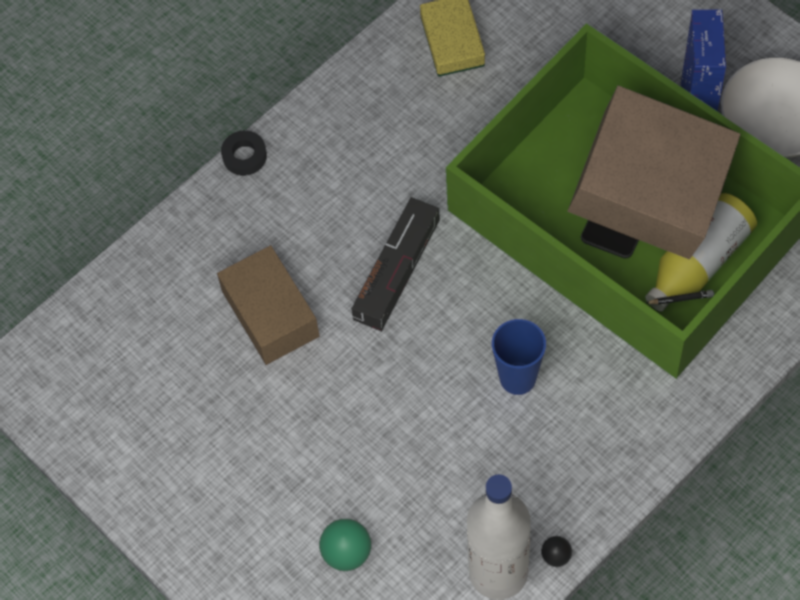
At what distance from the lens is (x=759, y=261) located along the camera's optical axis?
2.549 metres

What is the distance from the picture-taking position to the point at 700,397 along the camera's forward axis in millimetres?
2572

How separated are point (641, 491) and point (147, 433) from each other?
0.655 meters

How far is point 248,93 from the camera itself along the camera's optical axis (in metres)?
3.540

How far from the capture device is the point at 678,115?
2.569 m

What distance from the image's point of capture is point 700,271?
258.6 cm

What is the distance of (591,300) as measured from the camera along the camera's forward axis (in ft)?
8.499

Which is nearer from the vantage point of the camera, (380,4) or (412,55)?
(412,55)

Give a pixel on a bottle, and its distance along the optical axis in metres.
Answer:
[498, 541], 2.284 metres

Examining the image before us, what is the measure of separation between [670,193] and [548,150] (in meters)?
0.271

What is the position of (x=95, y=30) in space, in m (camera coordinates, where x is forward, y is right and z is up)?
(3.617, -0.566, 0.501)

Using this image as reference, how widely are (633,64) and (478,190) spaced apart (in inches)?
11.47

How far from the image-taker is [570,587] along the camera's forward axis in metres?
2.465

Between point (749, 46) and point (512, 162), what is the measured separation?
394 millimetres

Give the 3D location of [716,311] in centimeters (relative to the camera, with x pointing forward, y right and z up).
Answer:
(252.5, 41.1, -1.5)

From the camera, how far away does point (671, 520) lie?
10.311ft

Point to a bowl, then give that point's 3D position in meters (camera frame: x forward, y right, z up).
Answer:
[767,103], at (2.763, 0.522, 0.279)

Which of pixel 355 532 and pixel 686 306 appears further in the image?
pixel 686 306

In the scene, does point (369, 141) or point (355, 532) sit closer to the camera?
point (355, 532)
